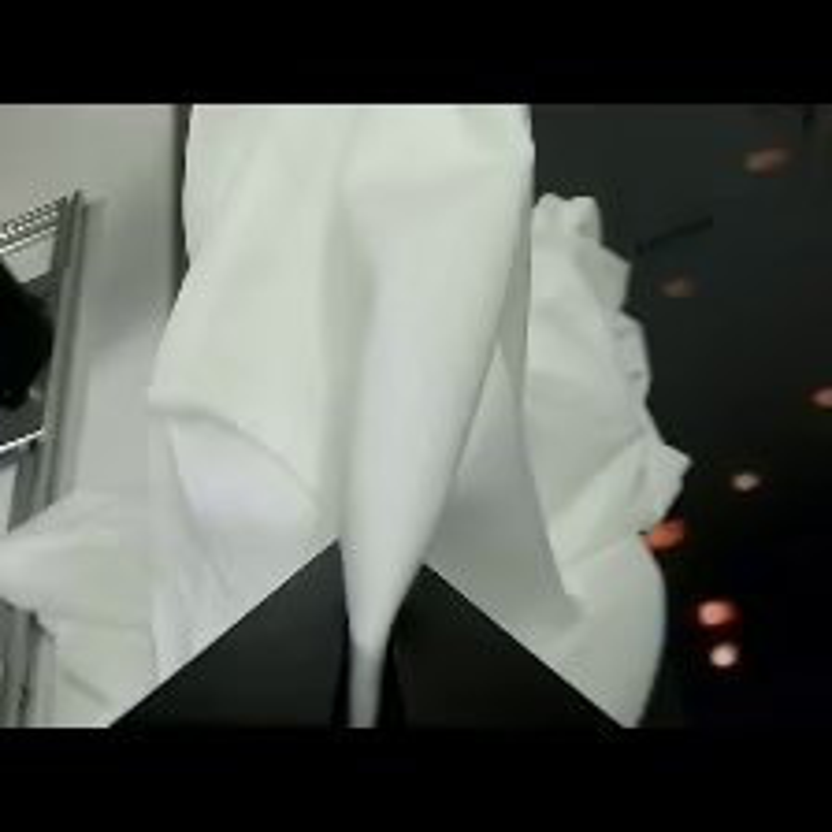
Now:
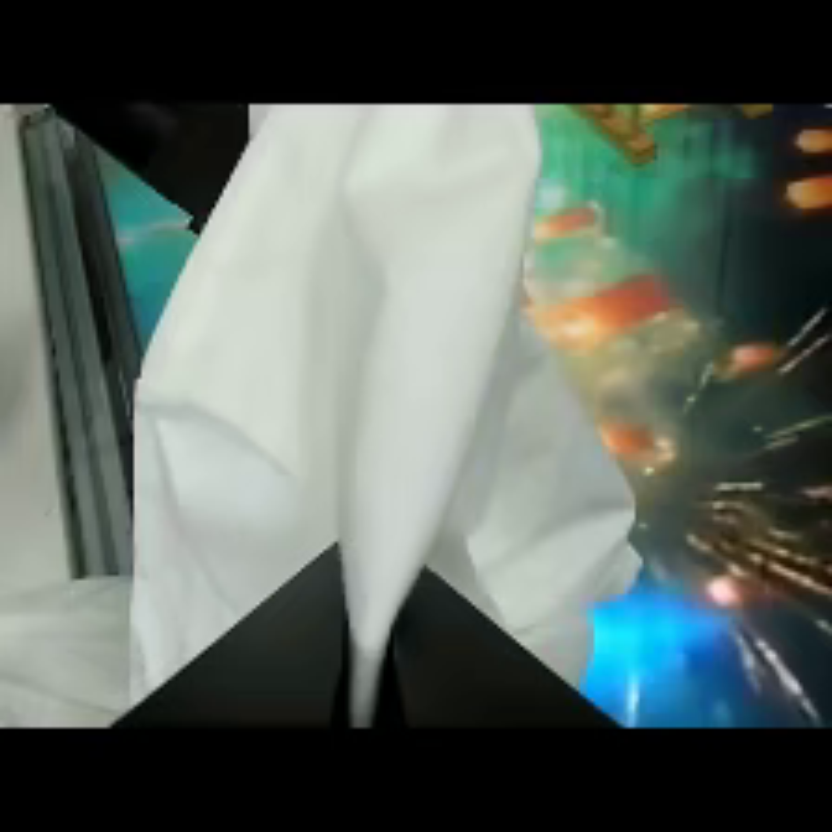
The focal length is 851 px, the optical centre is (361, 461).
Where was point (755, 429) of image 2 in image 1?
out of view
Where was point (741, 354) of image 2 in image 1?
out of view
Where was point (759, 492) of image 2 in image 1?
out of view
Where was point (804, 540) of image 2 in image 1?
out of view
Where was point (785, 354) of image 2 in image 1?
out of view
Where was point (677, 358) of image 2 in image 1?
out of view
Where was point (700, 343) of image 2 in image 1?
out of view
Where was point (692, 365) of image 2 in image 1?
out of view
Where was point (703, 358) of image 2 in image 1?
out of view
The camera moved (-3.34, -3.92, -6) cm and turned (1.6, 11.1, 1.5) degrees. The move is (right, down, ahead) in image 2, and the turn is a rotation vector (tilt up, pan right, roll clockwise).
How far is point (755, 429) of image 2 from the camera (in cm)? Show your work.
Same point in image 1: out of view, so can't triangulate
Depth ≈ 50.6 cm
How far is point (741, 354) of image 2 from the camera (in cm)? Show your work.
Same point in image 1: out of view, so can't triangulate
Depth ≈ 54.4 cm
